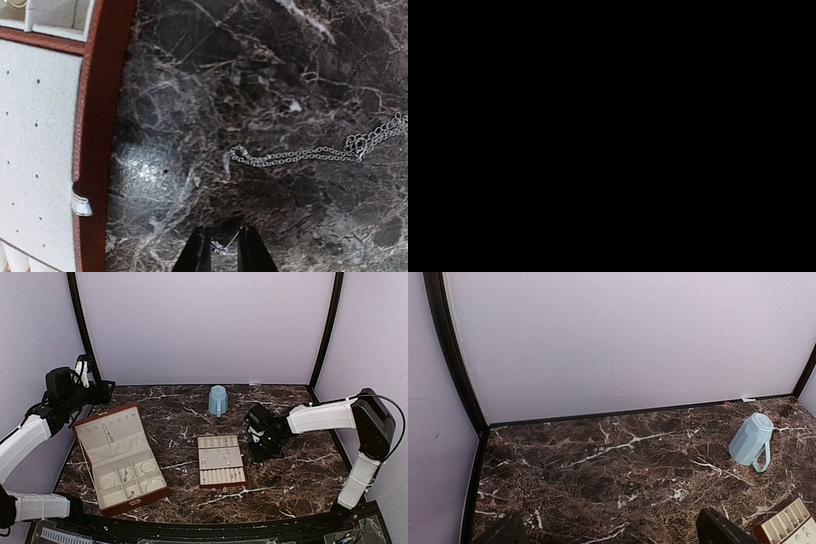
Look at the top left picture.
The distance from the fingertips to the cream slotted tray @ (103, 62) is seven centimetres.
